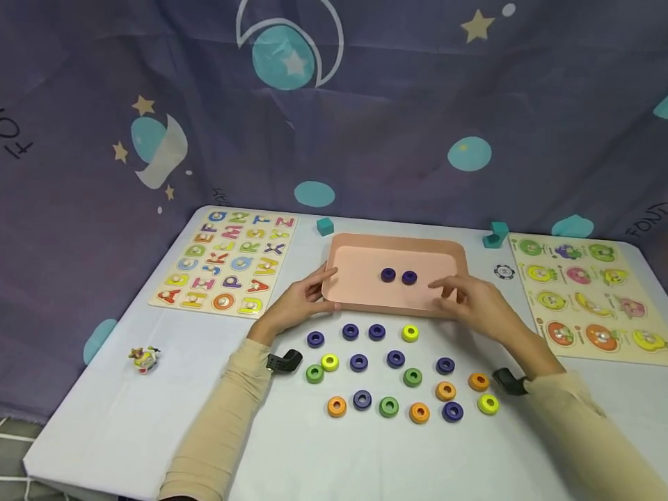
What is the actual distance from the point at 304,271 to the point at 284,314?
14.9cm

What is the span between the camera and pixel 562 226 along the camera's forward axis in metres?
0.698

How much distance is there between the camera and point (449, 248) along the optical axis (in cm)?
69.7

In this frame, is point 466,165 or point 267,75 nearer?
point 267,75

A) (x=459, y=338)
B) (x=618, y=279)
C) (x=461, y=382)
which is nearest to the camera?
(x=461, y=382)

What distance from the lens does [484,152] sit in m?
0.574

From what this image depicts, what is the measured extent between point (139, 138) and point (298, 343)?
19.56 inches

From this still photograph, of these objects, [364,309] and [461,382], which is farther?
[364,309]

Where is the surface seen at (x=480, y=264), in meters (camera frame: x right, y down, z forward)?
(0.299, 0.032, 0.661)

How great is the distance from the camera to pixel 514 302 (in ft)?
1.964

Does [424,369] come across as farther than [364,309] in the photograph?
No

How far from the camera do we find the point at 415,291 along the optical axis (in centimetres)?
62.4

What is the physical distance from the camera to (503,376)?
0.461 metres

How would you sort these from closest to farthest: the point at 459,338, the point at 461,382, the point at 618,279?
the point at 461,382
the point at 459,338
the point at 618,279

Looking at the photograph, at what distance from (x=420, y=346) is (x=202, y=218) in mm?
574

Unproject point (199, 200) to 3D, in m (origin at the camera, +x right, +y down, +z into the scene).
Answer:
(-0.326, -0.134, 0.799)

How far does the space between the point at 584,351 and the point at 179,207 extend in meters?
0.851

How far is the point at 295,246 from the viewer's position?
0.705 meters

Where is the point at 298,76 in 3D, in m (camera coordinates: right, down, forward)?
(-0.055, -0.305, 0.514)

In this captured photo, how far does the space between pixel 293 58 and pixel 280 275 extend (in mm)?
416

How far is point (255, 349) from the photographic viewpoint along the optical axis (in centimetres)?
48.5

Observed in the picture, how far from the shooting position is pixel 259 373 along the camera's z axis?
1.559 feet

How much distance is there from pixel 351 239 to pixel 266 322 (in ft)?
0.934
